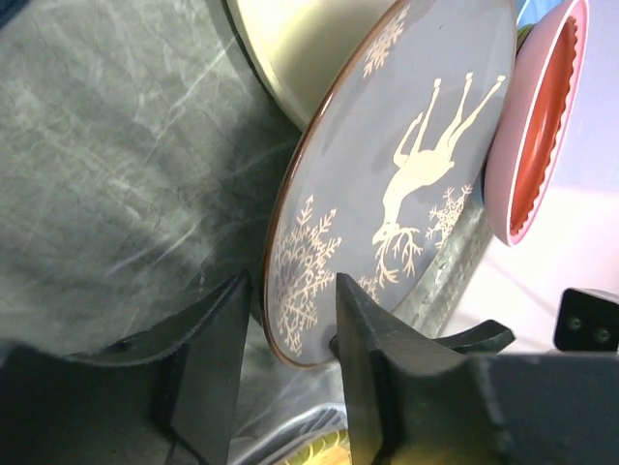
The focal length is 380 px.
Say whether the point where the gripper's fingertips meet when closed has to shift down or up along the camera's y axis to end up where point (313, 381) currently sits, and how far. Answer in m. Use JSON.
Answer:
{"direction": "down", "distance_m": 0.082}

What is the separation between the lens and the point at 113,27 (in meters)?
0.10

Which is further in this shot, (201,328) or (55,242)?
(55,242)

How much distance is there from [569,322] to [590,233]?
0.599 ft

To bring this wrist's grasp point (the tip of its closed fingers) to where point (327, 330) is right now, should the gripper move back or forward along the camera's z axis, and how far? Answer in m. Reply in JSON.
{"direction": "forward", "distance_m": 0.071}

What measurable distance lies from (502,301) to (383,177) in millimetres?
239

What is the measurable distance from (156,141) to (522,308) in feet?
1.18

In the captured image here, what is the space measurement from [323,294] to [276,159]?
80 mm

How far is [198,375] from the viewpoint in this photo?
0.246 feet

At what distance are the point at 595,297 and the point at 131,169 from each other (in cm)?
25.1

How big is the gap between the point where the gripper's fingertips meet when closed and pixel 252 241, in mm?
33

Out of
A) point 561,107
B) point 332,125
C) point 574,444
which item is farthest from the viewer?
point 561,107

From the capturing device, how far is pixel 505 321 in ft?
1.18

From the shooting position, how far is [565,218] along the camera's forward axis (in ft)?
1.26

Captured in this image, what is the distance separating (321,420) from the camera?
17.2 centimetres

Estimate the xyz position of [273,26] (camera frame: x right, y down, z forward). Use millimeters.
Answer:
(-13, -76, 137)

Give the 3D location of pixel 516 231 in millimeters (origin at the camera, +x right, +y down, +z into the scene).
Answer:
(192, -4, 345)

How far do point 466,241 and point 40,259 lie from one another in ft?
1.34

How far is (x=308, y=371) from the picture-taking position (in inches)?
9.67

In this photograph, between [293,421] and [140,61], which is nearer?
[140,61]

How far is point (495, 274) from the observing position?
0.39 m

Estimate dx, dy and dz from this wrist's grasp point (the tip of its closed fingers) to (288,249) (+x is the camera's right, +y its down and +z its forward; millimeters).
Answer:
(-2, -12, 6)

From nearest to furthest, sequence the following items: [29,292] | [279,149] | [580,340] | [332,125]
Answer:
1. [29,292]
2. [332,125]
3. [279,149]
4. [580,340]

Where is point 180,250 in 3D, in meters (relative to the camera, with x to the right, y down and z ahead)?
(-0.049, 0.006, 0.145)

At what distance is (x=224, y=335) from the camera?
3.90 inches

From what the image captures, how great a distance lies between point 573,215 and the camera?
0.38 meters
